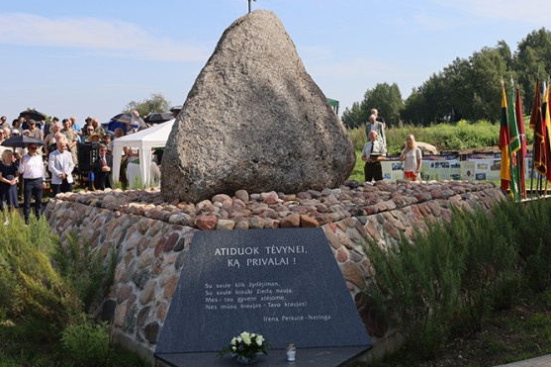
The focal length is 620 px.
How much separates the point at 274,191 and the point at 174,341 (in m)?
2.89

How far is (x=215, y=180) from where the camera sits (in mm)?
7799

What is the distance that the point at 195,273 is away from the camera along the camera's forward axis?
615 cm

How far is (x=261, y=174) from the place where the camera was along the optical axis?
26.3 ft

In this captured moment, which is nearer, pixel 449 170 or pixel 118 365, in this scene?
pixel 118 365

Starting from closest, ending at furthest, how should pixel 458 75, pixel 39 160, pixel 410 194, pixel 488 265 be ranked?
pixel 488 265
pixel 410 194
pixel 39 160
pixel 458 75

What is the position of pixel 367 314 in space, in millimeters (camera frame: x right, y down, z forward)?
(919, 1302, 6189)

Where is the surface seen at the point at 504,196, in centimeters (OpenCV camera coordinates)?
(344, 19, 926)

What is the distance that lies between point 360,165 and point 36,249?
726 inches

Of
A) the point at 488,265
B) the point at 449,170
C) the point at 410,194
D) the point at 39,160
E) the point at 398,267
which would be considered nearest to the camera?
the point at 398,267

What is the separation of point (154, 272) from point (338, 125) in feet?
11.7

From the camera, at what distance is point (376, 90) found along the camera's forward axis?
3109 inches

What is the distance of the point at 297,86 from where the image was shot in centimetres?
840

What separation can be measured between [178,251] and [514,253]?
386 cm

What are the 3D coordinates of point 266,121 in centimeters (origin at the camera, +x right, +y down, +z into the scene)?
(-12, -82, 805)

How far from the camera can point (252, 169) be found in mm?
7957

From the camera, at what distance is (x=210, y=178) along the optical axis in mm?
7756

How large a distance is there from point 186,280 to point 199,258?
0.26 m

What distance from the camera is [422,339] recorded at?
5.86 meters

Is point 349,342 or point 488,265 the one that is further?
point 488,265

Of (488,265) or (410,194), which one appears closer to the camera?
(488,265)

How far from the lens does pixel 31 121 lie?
2205cm

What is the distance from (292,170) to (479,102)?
5989cm
